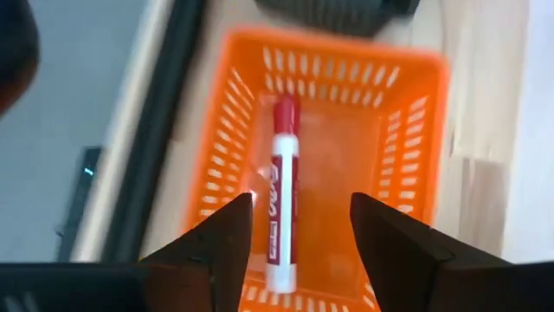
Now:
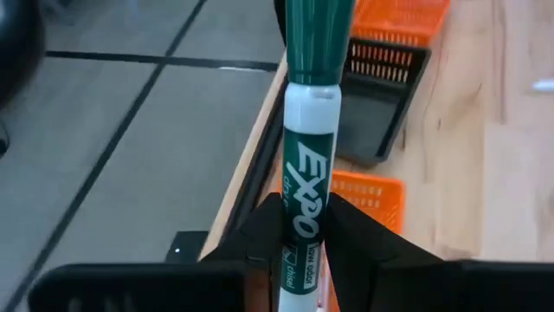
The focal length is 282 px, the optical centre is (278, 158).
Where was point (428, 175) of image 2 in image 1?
[448, 52]
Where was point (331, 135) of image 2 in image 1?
moved
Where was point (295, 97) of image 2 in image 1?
moved
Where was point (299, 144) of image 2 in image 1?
moved
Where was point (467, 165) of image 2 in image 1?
[505, 36]
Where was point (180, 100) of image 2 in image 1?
out of view
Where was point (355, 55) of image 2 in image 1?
out of view
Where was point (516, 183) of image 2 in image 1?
out of view
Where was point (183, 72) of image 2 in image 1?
out of view
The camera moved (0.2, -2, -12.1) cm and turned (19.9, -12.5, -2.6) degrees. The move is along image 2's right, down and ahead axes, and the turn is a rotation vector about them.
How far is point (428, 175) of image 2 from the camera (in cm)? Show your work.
Match in image 1: (448, 52)
Lens distortion: small
With the camera's turn undone = (448, 52) rotated by (-19.9, 12.5, 2.6) degrees = (533, 156)
Parallax in x = 533 − 428 = 105 px
Pixels from centre = 533 − 278 = 255 px
Depth = (focal length × move right − pixels from centre × move ahead) / parallax = (282 × 0.2 − 255 × (-12.1)) / 105 = (56.4 − (-3085.5)) / 105 = 3141.9 / 105 = 29.9 cm
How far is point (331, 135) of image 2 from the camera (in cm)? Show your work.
Match in image 1: it moved, so can't triangulate
Estimated depth ≈ 8.1 cm
